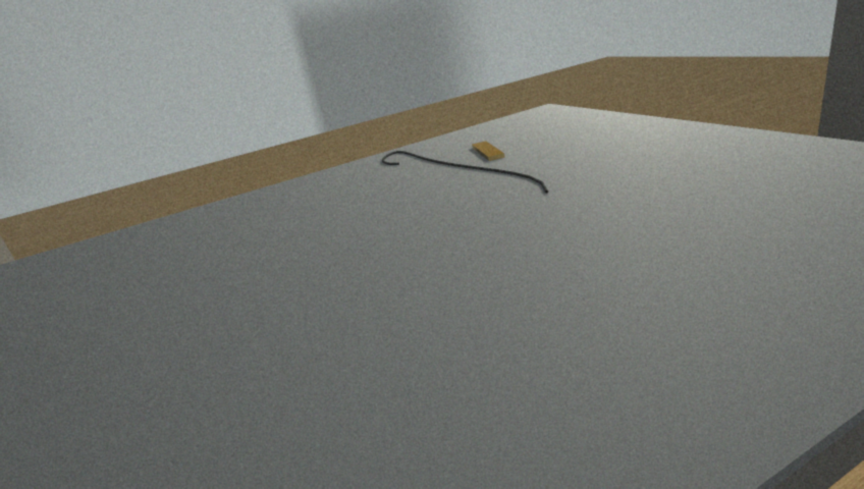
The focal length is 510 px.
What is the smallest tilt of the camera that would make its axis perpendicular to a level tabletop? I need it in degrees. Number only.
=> 65
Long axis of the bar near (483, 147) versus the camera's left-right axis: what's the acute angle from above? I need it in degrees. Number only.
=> 78
